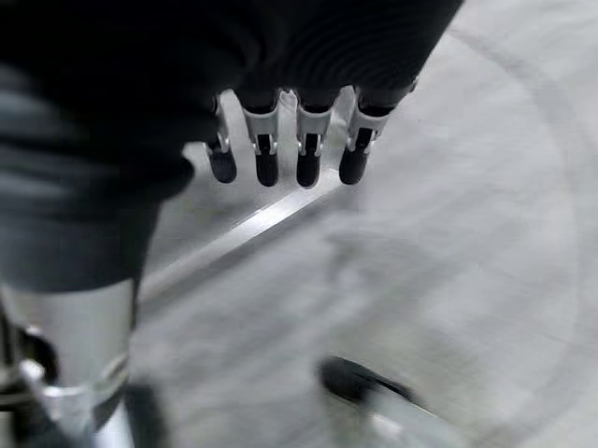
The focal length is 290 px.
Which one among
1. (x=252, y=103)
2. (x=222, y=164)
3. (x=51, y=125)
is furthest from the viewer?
(x=222, y=164)

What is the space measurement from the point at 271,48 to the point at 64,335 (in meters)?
0.10

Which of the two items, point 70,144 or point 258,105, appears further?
point 258,105

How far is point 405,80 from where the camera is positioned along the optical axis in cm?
8.1

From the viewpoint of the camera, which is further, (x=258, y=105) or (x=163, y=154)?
(x=258, y=105)

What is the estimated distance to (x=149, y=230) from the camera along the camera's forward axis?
0.07 m

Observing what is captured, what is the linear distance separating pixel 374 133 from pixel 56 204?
0.409 ft

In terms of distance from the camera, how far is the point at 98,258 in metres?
0.07

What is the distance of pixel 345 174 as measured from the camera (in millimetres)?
168

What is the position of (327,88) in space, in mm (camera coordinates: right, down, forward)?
(12, -41, 81)

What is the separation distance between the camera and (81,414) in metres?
0.12

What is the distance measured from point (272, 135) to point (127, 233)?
0.15 metres

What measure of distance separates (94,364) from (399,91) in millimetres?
133

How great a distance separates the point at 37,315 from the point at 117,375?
0.05m

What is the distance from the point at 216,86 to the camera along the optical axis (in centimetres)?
6.6

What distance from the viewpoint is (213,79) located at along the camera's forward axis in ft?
0.21

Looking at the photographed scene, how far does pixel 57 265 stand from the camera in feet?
0.20

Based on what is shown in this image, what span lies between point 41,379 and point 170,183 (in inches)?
3.42

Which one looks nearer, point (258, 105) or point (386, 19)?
point (386, 19)

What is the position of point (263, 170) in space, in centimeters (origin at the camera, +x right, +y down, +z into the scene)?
(-1.8, -5.7, 24.8)

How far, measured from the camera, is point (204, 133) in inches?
2.49

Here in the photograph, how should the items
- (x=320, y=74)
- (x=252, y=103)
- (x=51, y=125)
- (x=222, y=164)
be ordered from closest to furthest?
1. (x=51, y=125)
2. (x=320, y=74)
3. (x=252, y=103)
4. (x=222, y=164)

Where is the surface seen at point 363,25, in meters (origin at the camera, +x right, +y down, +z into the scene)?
(0.016, -0.044, 0.061)
